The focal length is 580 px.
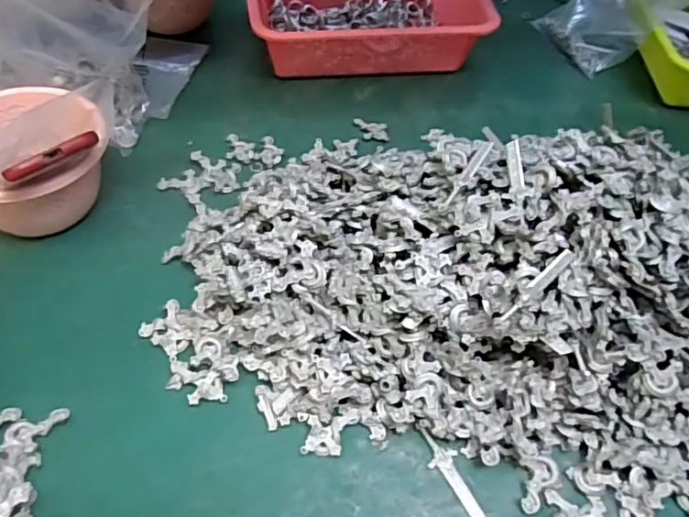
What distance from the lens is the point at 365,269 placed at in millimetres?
466

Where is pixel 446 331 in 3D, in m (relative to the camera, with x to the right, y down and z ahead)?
(0.077, 0.056, 0.455)

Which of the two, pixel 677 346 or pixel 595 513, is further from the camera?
pixel 677 346

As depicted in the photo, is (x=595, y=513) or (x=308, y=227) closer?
(x=595, y=513)

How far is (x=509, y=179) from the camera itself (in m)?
0.486

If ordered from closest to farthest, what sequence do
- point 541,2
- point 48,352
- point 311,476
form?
1. point 311,476
2. point 48,352
3. point 541,2

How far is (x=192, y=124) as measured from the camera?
2.196 feet

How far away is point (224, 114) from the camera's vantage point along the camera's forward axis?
683 mm

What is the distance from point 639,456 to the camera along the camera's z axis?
0.439 meters

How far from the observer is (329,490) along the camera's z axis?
417 mm

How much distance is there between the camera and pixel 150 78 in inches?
27.87

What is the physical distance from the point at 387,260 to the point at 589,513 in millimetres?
227

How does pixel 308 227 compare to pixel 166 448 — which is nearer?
pixel 166 448

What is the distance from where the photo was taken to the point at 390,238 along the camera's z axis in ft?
1.592

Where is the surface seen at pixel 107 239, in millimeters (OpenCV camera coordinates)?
(-232, -18, 552)

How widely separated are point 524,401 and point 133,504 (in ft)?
0.961

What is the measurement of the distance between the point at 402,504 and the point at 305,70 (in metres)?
0.516

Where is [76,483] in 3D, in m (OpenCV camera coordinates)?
(-0.193, 0.162, 0.409)

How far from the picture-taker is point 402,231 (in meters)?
0.485

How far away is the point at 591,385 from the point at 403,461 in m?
0.152

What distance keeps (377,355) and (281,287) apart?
0.306ft

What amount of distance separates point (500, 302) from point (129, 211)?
14.65 inches

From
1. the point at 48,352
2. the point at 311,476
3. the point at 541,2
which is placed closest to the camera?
the point at 311,476
